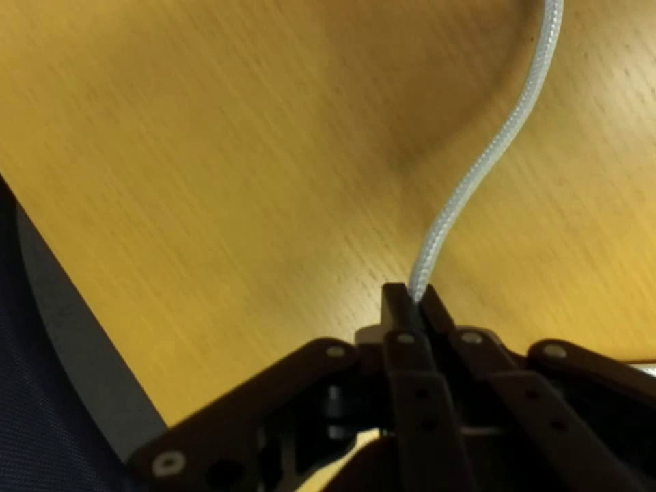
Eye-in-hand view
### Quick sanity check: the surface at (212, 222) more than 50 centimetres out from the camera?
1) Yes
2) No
2

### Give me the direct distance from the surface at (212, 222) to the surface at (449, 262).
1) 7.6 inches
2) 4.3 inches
2

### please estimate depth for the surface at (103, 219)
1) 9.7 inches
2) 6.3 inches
1

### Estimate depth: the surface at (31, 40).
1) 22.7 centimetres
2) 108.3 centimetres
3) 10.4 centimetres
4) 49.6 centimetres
1

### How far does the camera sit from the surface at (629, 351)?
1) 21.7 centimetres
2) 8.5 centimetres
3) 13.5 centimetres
1

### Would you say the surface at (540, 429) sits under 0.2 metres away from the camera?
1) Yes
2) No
1

